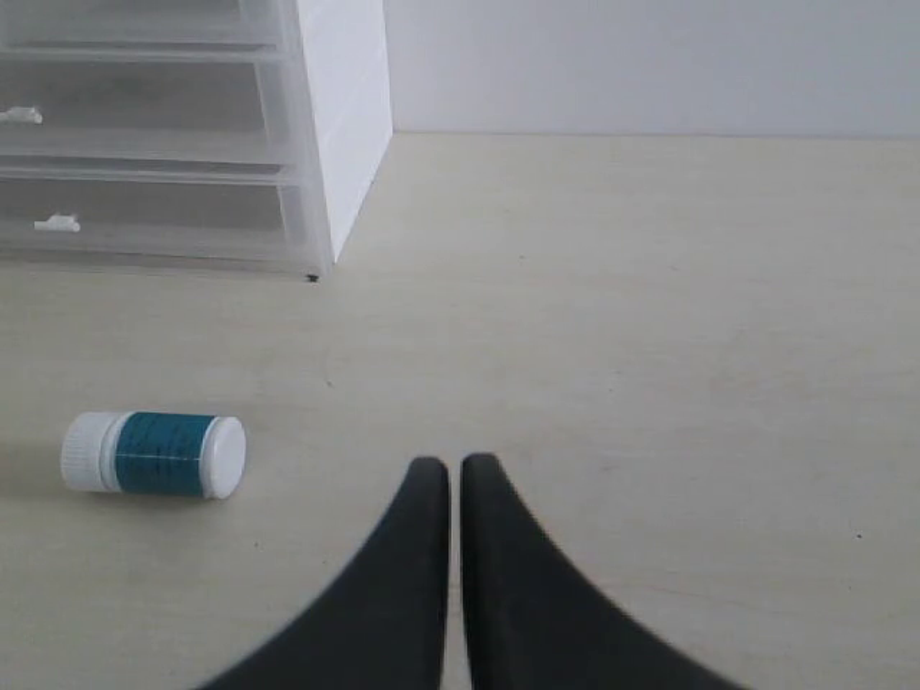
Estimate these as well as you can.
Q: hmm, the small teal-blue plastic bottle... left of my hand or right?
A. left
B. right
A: A.
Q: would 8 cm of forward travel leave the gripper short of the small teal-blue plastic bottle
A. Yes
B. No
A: A.
